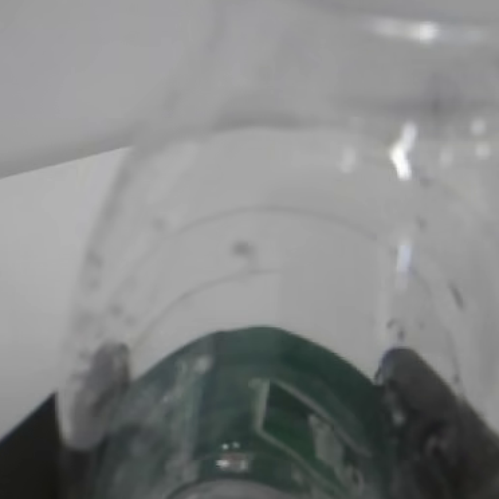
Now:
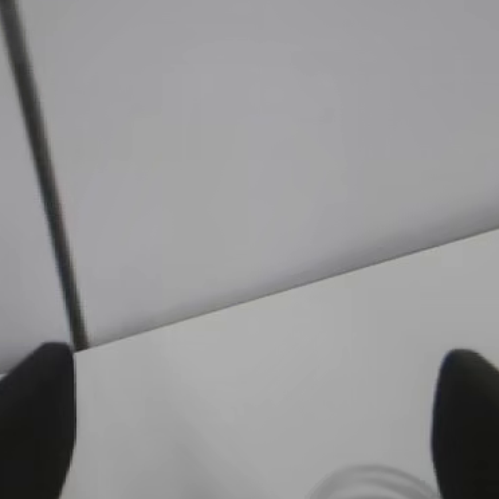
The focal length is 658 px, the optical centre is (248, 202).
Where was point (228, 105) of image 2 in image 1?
out of view
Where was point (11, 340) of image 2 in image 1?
out of view
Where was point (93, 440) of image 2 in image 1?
out of view
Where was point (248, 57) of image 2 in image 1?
out of view
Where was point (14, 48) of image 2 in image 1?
out of view
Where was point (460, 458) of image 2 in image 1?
on the gripper
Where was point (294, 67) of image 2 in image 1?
out of view
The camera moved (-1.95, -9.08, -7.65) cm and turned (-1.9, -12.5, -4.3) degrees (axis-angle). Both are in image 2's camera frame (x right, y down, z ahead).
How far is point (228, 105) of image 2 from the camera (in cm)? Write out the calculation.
In image 1: out of view, so can't triangulate
Depth by eye ≈ 31.7 cm
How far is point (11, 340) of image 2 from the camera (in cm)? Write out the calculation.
In image 1: out of view, so can't triangulate
Depth by eye ≈ 36.0 cm
